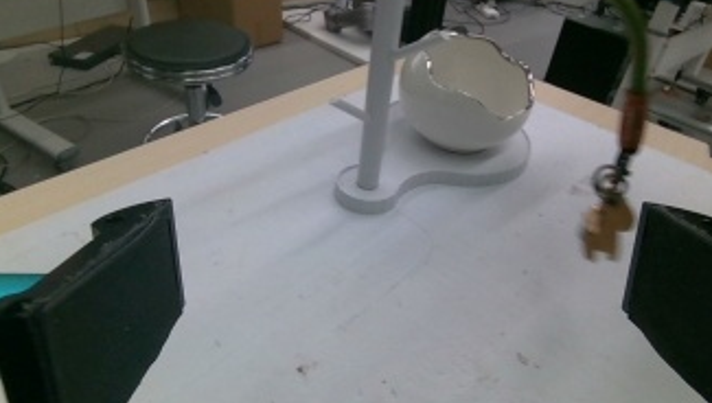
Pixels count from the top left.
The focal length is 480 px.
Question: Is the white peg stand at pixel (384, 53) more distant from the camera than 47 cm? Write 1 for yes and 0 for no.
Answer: 0

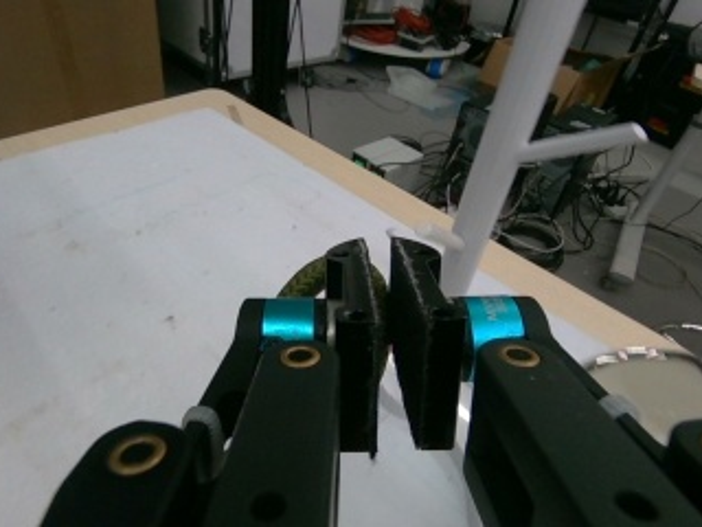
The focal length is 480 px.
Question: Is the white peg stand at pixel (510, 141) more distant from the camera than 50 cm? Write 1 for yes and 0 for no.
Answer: 0

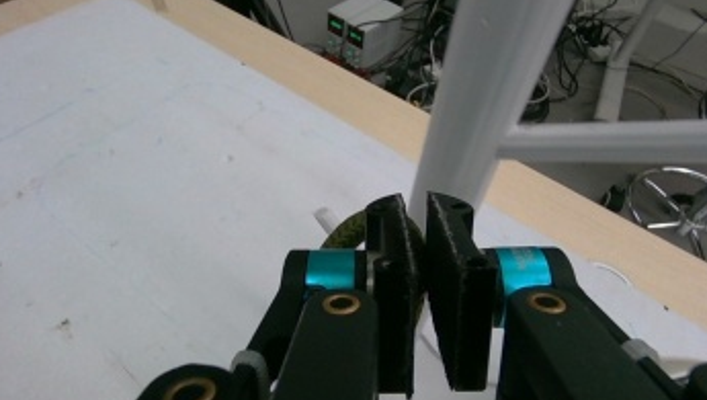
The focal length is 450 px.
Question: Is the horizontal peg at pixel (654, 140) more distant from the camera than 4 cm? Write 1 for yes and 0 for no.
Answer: 1

